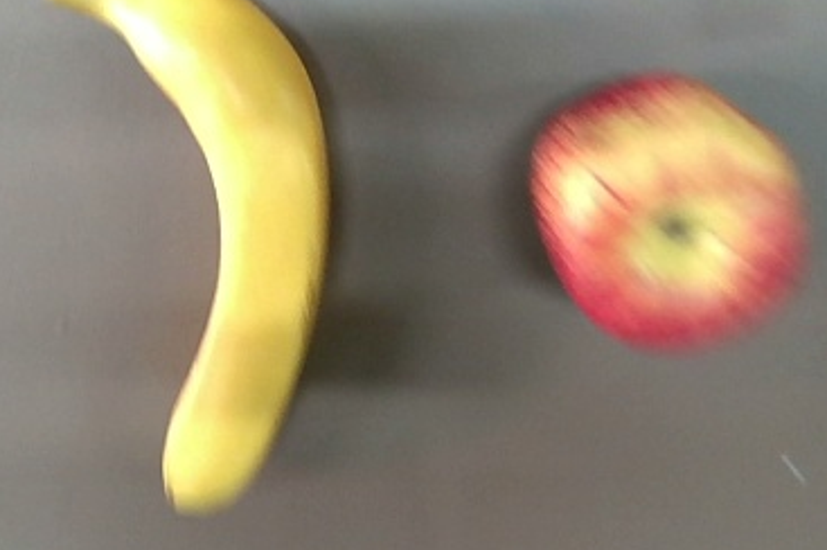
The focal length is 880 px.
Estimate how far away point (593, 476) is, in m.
0.316
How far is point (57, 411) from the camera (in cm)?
33.2
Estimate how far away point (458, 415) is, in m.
0.313
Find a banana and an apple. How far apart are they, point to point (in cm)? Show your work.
Banana: pixel (212, 50), depth ≈ 24.9 cm
Apple: pixel (670, 206), depth ≈ 22.1 cm
Difference in the image plane ≈ 12.8 cm
Depth difference = 24.9 − 22.1 = 2.8 cm
Total distance = √(difference in the image plane² + depth difference²) = √(12.8² + 2.8²) = 13.1 cm
